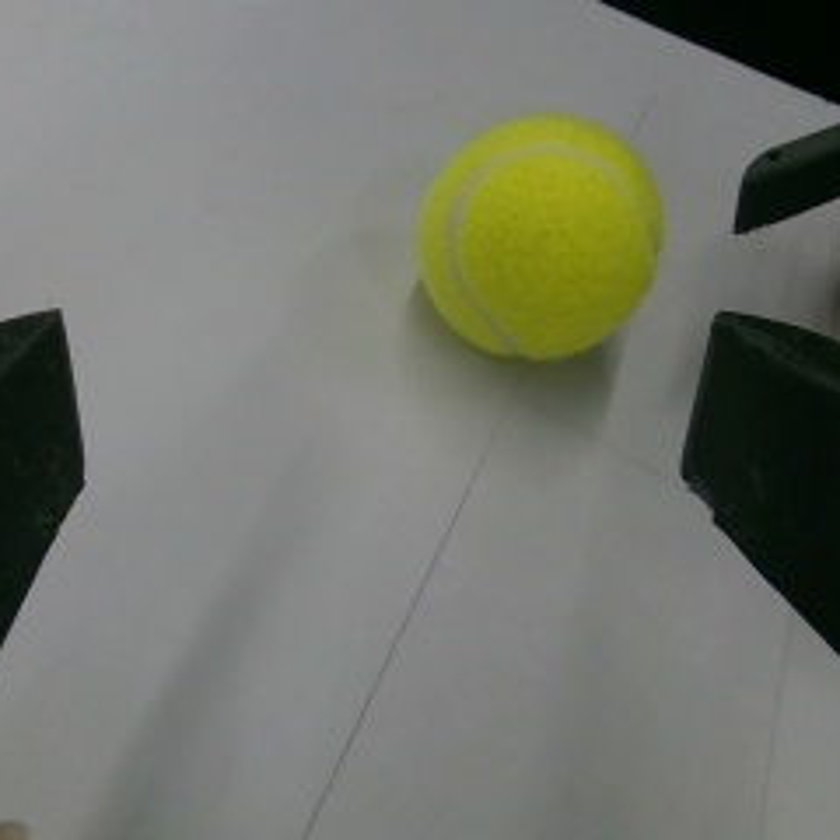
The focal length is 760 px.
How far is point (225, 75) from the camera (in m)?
0.29
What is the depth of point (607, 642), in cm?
18.8
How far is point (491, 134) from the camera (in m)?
0.20
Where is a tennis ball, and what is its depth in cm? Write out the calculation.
Location: (540, 222)
Edges: (421, 238), (663, 238)
Apparent span = 663 - 421 = 242 px
Actual span ≈ 6.2 cm
Depth = focal length * actual span / apparent span = 760 * 6.2 / 242 = 19.5 cm
